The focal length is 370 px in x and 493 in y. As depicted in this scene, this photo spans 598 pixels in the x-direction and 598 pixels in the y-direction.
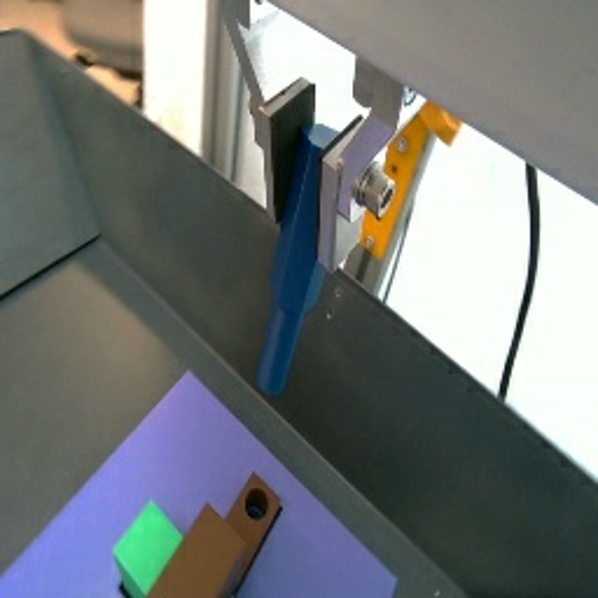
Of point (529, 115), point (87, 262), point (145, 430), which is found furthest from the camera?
point (87, 262)

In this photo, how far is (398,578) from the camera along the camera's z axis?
0.35 m

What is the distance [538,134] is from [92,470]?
38.8 cm

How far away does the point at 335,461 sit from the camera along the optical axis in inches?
15.31

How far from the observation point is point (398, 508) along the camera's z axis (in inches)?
14.37

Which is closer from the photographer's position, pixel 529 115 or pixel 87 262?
pixel 529 115

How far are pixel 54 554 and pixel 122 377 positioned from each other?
0.16m

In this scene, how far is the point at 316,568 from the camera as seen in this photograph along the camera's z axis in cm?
28.5

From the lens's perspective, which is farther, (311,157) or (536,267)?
(536,267)

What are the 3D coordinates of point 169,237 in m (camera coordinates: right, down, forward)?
(-0.146, -0.055, 0.433)

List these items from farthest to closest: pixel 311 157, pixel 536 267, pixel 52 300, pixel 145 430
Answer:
1. pixel 52 300
2. pixel 145 430
3. pixel 536 267
4. pixel 311 157

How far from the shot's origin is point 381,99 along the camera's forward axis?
4.21 inches

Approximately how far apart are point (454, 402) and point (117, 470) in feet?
0.93

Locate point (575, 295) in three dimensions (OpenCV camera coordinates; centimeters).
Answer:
(28.6, -0.2, 36.5)

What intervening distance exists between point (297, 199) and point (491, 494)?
0.940ft

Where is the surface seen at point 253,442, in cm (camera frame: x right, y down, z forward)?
(-3.5, 9.8, 33.0)

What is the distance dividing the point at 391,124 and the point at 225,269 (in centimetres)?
31.3

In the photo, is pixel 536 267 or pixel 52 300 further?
pixel 52 300

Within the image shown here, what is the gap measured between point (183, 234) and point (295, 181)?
0.999 feet

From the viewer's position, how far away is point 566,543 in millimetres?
290

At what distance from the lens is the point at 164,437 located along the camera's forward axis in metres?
0.32

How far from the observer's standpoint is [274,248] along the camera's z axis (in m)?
0.37

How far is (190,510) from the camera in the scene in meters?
0.29
